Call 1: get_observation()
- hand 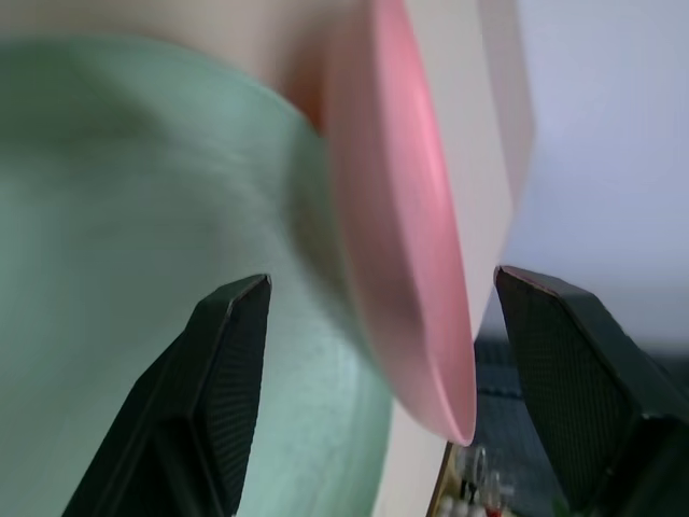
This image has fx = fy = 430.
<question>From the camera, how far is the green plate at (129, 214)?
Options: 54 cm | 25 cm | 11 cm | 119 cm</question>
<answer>11 cm</answer>
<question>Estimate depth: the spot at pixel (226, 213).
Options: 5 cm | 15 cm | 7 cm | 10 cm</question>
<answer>15 cm</answer>
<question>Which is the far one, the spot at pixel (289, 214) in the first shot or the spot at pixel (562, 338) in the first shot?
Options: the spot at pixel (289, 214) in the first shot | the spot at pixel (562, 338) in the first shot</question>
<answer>the spot at pixel (289, 214) in the first shot</answer>
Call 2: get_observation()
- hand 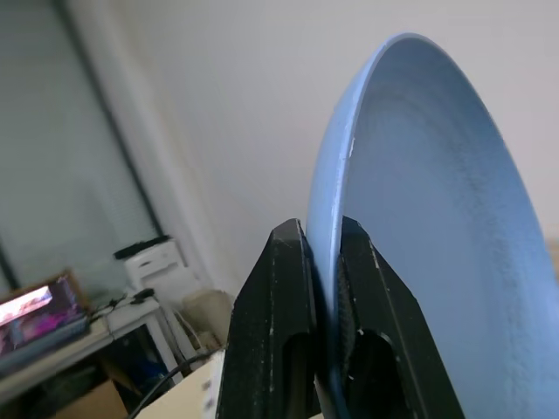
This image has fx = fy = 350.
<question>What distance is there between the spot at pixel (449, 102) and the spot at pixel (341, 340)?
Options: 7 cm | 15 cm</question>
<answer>15 cm</answer>
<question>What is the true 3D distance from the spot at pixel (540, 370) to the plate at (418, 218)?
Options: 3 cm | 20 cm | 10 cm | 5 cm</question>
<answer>10 cm</answer>
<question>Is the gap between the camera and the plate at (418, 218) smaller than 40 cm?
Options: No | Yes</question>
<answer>Yes</answer>
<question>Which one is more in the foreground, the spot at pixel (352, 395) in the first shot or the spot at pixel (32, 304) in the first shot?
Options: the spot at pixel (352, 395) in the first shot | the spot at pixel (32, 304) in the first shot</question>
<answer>the spot at pixel (32, 304) in the first shot</answer>
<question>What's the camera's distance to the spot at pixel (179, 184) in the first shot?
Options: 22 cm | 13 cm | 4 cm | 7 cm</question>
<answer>13 cm</answer>
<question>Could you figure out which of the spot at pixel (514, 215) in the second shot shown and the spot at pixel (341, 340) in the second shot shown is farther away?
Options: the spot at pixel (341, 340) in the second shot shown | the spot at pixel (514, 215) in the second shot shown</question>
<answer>the spot at pixel (514, 215) in the second shot shown</answer>
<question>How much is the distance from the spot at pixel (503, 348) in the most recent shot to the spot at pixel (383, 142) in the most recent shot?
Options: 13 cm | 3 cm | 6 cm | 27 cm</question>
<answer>13 cm</answer>
